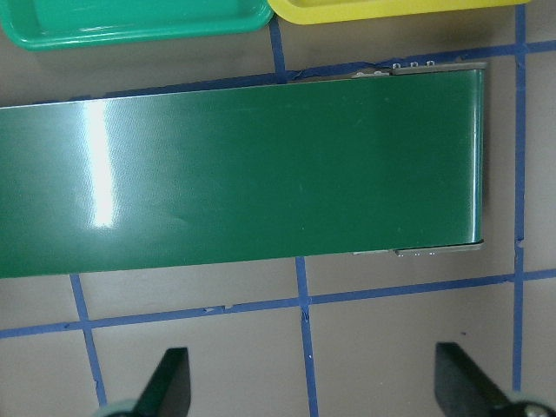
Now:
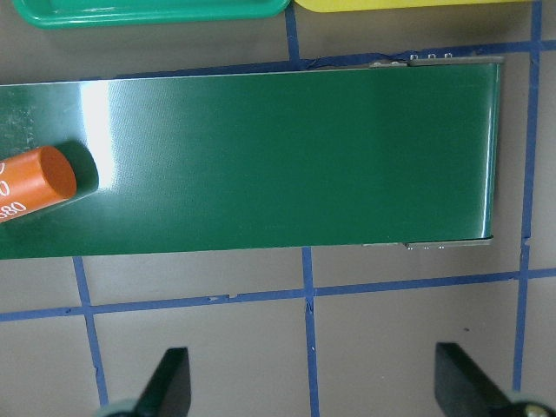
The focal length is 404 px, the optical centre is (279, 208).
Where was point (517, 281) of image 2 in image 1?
[512, 284]
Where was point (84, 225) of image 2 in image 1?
[77, 243]
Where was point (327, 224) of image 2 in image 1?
[317, 234]
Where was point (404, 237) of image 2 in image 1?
[396, 244]
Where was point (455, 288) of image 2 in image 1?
[450, 292]
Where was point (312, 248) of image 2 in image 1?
[305, 258]
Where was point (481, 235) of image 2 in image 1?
[472, 240]
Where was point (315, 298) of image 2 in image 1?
[310, 306]
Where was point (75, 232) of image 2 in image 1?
[68, 250]
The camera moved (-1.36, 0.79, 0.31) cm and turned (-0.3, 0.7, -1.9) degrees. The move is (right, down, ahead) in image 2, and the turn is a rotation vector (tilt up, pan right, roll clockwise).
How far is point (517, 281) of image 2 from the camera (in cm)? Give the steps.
Same point in image 1: (512, 284)
Lens distortion: small
Without the rotation = (512, 284) rotated by (0.3, -0.7, 1.9) degrees = (503, 289)
Parallax in x = 503 - 517 = -14 px
Pixels from centre = 503 - 279 = 224 px
Depth = (focal length * move right - pixels from centre * move ahead) / parallax = (404 * (-1.36) - 224 * 0.31) / (-14) = (-549.44 - 69.44) / (-14) = -618.88 / (-14) = 44.2 cm
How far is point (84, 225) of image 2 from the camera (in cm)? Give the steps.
Same point in image 1: (77, 243)
Lens distortion: small
Without the rotation = (77, 243) rotated by (0.3, -0.7, 1.9) degrees = (70, 234)
Parallax in x = 70 - 84 = -14 px
Pixels from centre = 70 - 279 = -209 px
Depth = (focal length * move right - pixels from centre * move ahead) / parallax = (404 * (-1.36) - (-209) * 0.31) / (-14) = (-549.44 - (-64.79)) / (-14) = -484.65 / (-14) = 34.6 cm
